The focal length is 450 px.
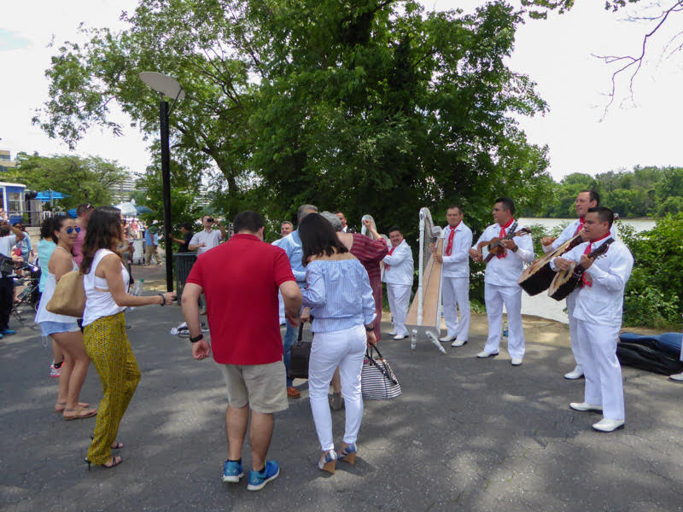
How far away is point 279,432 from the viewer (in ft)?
12.9

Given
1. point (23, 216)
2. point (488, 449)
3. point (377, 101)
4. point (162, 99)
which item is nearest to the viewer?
point (488, 449)

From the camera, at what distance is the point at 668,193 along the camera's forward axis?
45.8 metres

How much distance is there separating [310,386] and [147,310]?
7310mm

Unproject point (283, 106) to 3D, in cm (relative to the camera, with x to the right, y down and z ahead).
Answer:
(-159, -409, 1239)

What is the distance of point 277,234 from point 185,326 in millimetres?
7329

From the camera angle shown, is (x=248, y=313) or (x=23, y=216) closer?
(x=248, y=313)

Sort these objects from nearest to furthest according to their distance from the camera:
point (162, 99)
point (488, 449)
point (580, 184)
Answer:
point (488, 449), point (162, 99), point (580, 184)

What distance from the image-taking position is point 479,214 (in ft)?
39.6

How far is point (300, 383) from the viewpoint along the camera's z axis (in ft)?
16.9

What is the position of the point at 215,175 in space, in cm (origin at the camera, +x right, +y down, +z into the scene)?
(-525, -336, 1895)

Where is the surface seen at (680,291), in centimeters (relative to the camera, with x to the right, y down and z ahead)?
(660, 69, 886)

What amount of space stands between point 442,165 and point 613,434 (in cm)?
948

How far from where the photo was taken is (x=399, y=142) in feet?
36.2

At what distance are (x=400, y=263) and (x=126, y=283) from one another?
4.13 meters

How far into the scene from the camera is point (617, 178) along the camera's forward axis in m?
67.0

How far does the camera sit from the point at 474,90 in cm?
1164

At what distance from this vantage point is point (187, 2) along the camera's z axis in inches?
649

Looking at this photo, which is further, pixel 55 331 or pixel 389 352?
pixel 389 352

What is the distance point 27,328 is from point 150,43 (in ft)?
41.6

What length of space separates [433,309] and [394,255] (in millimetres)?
992

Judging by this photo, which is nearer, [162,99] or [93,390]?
[93,390]

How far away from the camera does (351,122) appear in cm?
1159
